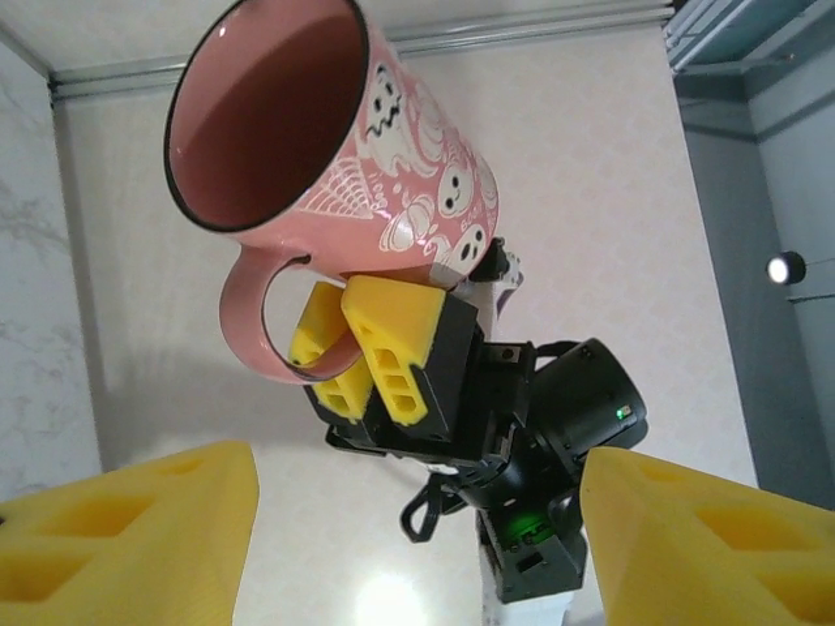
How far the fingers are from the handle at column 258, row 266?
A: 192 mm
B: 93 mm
B
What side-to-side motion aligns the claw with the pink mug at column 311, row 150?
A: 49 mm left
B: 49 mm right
A
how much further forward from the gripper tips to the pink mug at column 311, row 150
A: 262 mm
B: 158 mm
B
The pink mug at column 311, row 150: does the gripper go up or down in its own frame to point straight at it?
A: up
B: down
A
